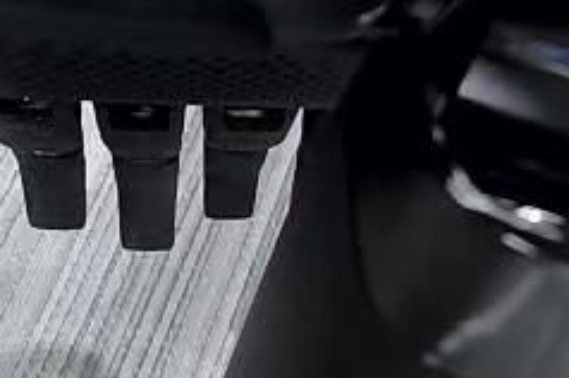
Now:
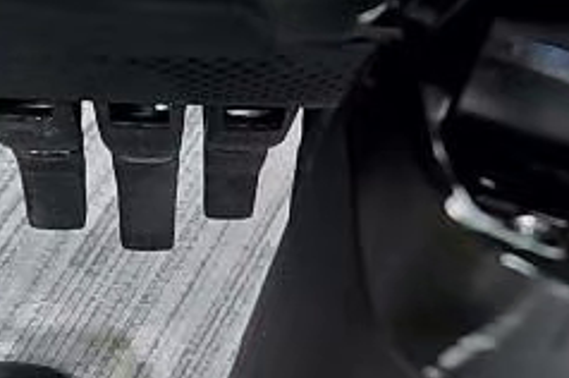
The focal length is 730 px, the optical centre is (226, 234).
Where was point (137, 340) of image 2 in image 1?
out of view
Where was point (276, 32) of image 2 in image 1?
on the gripper
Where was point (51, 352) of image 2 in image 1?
out of view
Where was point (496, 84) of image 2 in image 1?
on the gripper
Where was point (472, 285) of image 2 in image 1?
on the gripper
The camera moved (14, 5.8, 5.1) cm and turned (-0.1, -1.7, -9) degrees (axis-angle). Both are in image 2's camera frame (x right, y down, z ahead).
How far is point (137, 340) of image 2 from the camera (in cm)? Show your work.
In image 1: out of view, so can't triangulate
Depth ≈ 65.2 cm
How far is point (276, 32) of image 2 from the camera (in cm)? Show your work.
In image 1: it moves with the camera, so can't triangulate
Depth ≈ 6.7 cm
